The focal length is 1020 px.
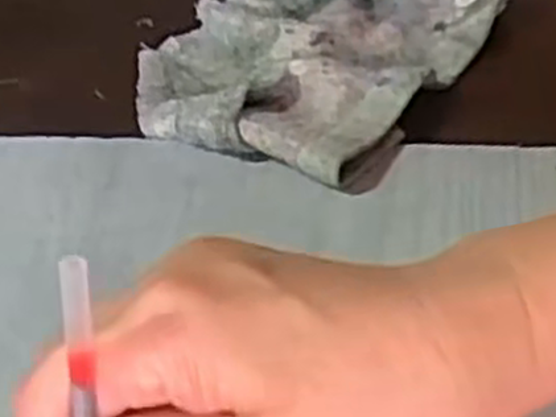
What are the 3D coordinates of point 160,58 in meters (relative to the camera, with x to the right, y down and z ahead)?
(-0.058, -0.073, 0.508)

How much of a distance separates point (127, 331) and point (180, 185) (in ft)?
0.666

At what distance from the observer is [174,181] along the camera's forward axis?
439 mm

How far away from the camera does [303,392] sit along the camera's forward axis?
0.232 meters

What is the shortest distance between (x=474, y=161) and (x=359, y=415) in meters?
0.224

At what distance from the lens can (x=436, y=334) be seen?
0.778 feet

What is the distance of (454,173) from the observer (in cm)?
43.3

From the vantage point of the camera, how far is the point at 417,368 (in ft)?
0.768

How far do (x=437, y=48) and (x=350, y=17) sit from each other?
0.150 feet

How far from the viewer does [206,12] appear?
1.769 feet

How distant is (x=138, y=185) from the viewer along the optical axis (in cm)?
43.9

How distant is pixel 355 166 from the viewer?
42.5cm

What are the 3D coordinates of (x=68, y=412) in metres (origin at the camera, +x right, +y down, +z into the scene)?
(-0.051, 0.050, 0.247)

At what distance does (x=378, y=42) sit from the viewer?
1.662 ft

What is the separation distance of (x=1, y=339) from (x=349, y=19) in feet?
0.790

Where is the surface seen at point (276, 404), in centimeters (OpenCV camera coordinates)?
(0.0, 4.5, 23.2)
